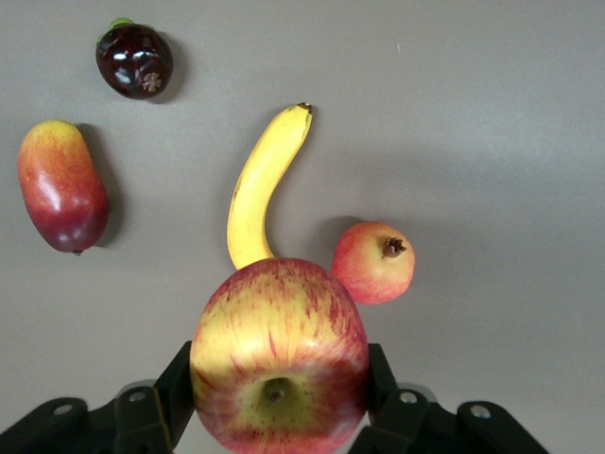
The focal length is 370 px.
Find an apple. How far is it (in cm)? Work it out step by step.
Pixel: (280, 363)
Edges: (190, 355), (368, 355)
Span in the image = 368 − 190 = 178 px
True span ≈ 6.3 cm
Depth = focal length × true span ÷ span in the image = 370 × 6.3 ÷ 178 = 13.1 cm
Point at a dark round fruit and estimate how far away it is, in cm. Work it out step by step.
Pixel: (133, 54)
Edges: (112, 87), (157, 33)
Span in the image = √((157 − 112)² + (87 − 33)²) = 70 px
True span ≈ 6.0 cm
Depth = focal length × true span ÷ span in the image = 370 × 6.0 ÷ 70 = 31.7 cm
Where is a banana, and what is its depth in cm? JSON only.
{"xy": [280, 142], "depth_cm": 32.7}
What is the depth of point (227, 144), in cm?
36.3
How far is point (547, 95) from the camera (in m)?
0.354
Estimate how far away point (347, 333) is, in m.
0.128
